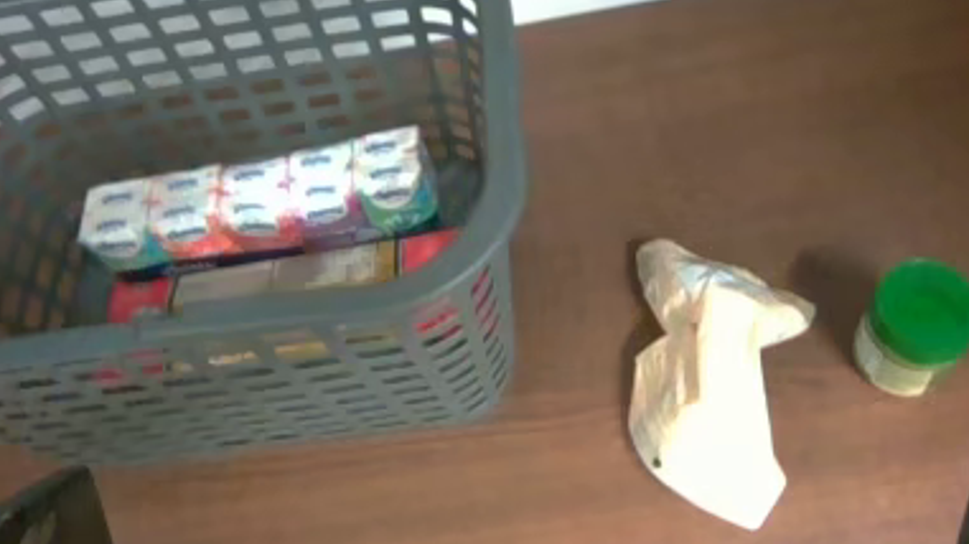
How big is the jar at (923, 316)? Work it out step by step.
Actual size ~ 9.4 cm
Edges: (888, 389), (949, 266)
Apparent size = sqrt((949 - 888)**2 + (389 - 266)**2) = 137 px
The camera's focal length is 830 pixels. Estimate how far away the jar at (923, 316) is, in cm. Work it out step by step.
Distance = focal length * actual size / apparent size = 830 * 9.4 / 137 = 56.9 cm
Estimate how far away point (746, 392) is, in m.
0.528
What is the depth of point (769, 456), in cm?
52.8
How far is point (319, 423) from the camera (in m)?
0.537
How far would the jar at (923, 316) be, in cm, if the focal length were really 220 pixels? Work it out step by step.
Distance = focal length * actual size / apparent size = 220 * 9.4 / 137 = 15.1 cm
